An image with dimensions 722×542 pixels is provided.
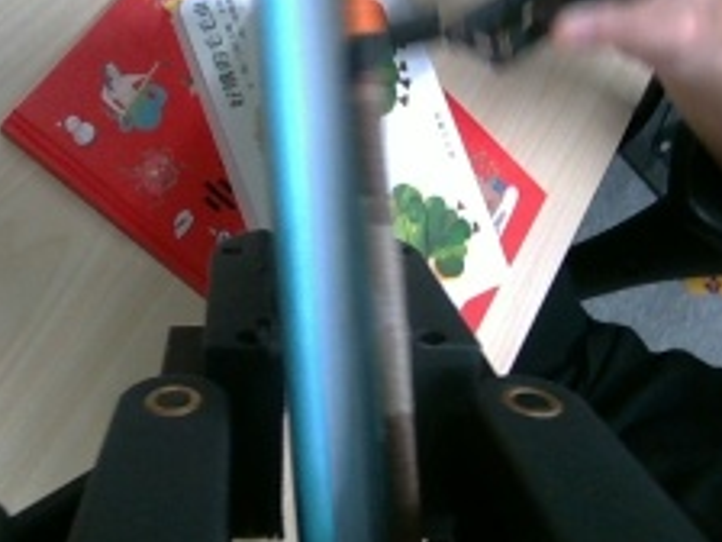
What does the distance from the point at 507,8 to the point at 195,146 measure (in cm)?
14.8

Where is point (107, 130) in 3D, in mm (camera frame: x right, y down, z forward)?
(-108, -60, 285)

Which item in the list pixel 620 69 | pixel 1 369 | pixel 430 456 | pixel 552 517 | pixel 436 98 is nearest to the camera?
pixel 552 517

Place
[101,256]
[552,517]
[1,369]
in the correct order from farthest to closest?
[101,256] > [1,369] > [552,517]

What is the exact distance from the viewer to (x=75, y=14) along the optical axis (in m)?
0.292

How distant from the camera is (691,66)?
38.1 centimetres

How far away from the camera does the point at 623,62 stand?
0.491 metres

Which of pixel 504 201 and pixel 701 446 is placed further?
pixel 701 446

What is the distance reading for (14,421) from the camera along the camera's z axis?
0.265 meters

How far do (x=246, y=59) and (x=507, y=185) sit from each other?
6.78 inches

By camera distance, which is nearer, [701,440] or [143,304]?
[143,304]

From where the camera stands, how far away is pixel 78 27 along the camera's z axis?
0.292 metres

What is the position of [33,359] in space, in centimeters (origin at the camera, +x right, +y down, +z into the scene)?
(-13.4, 3.7, 27.1)

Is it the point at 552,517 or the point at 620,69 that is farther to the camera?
the point at 620,69

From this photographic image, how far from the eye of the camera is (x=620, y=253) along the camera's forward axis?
66.0cm

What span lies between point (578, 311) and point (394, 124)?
28.5cm

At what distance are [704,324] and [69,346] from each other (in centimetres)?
151.1

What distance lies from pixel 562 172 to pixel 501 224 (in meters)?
0.072

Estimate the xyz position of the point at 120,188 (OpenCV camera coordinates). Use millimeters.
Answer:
(-103, -35, 286)

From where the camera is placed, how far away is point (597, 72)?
0.477m

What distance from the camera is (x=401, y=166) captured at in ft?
1.149

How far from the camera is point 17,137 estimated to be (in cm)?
26.4

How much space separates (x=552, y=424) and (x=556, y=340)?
0.493 m
